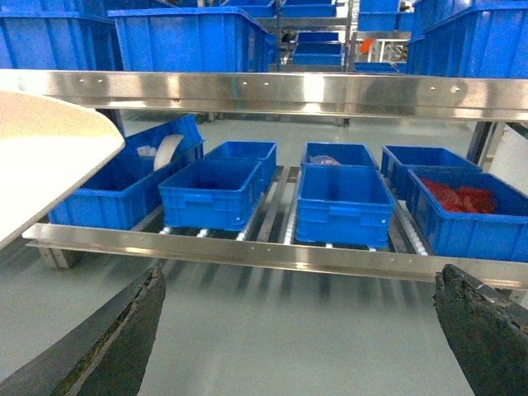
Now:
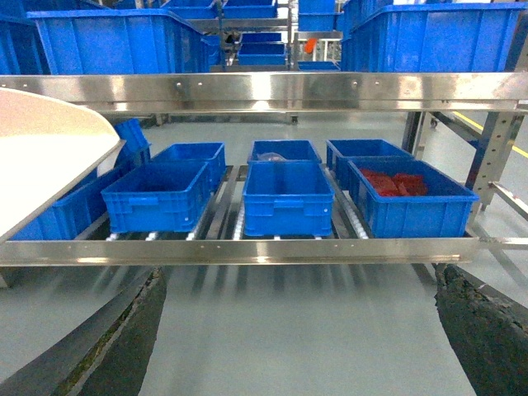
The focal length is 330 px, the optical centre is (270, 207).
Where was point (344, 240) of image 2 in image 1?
[401, 254]
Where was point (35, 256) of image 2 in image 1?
[91, 242]
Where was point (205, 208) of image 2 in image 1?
[255, 208]
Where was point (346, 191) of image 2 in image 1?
[403, 201]
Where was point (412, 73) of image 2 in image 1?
[500, 78]
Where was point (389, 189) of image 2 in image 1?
[453, 203]
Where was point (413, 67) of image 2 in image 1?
[502, 72]
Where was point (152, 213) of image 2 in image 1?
[205, 210]
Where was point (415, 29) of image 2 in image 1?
[509, 30]
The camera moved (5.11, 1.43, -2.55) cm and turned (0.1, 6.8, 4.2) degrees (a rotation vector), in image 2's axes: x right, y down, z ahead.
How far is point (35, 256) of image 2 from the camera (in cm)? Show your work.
Match in image 1: (91, 242)
Lens distortion: small
Without the rotation = (91, 242) rotated by (-0.1, -6.8, -4.2) degrees = (40, 261)
Disparity in x = 40 − 35 = 5 px, too small to triangulate
Estimated depth ≈ 115.1 cm
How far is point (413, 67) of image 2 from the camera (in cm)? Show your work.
Match in image 1: (502, 72)
Lens distortion: small
Without the rotation = (502, 72) rotated by (-0.1, -6.8, -4.2) degrees = (438, 68)
Disparity in x = 438 − 413 = 25 px
Pixels from centre = 438 − 270 = 168 px
Depth = (focal length × move right − pixels from centre × move ahead) ÷ disparity = (330 × 5.11 − 168 × (-2.55)) ÷ 25 = (1686.3 − (-428.4)) ÷ 25 = 2114.7 ÷ 25 = 84.6 cm
